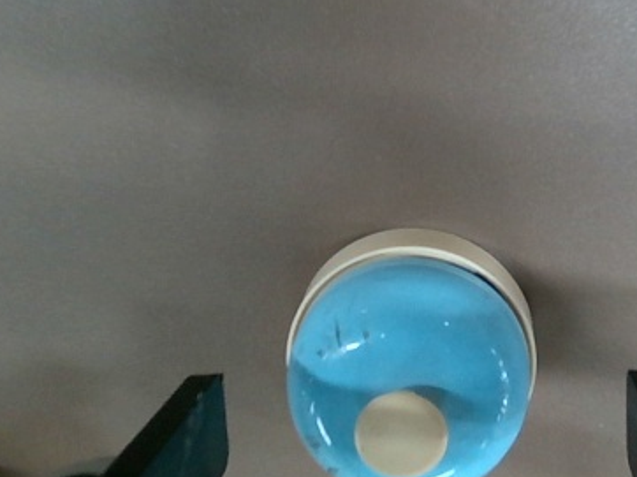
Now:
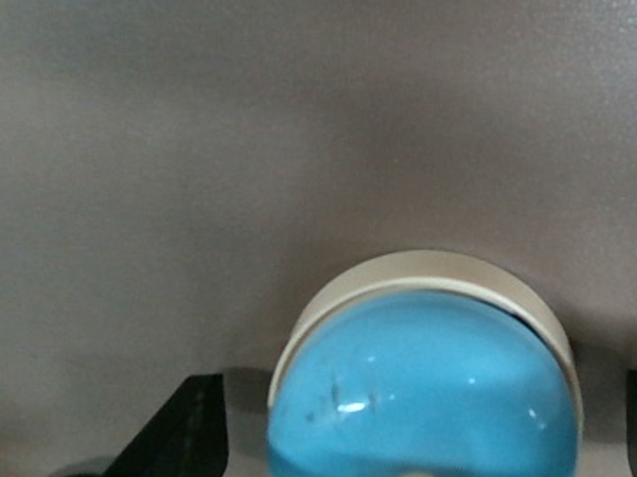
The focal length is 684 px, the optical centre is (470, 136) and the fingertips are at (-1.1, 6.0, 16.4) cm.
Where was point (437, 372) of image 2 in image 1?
[417, 318]
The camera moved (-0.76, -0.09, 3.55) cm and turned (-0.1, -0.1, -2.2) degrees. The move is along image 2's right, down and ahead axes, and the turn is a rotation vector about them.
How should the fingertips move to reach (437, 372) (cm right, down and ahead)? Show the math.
Match in image 1: (417, 318)
Lens distortion: small
With the camera's turn undone = (417, 318) rotated by (0.1, 0.1, 2.2) degrees = (411, 315)
Parallax in y = 315 - 372 = -57 px
Pixels from centre = 315 - 136 = 179 px
Depth = (focal length * move down - pixels from centre * move ahead) / parallax = (684 * (-0.09) - 179 * 3.55) / (-57) = (-61.56 - 635.45) / (-57) = -697.01 / (-57) = 12.2 cm
Right of the camera = (x - centre x) * depth / focal length = (437 - 470) * 12.2 / 684 = -0.6 cm
Down from the camera = (y - centre y) * depth / focal length = (372 - 136) * 12.2 / 684 = 4.2 cm
From the fingertips = (right, down, depth) - fingertips = (-0.6, 4.2, 12.2) - (-1.1, 6.0, 16.4) = (0.5, -1.8, -4.2) cm
Between the fingers? no
